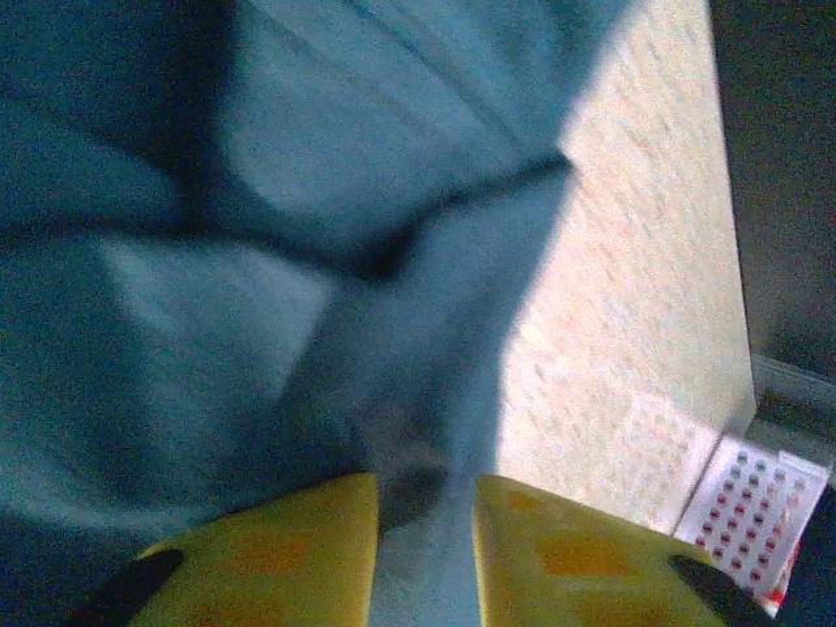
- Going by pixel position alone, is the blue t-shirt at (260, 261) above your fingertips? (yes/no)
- yes
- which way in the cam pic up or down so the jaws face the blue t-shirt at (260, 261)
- up
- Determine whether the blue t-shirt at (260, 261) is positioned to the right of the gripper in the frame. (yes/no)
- no
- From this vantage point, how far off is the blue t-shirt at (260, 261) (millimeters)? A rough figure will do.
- 75 mm
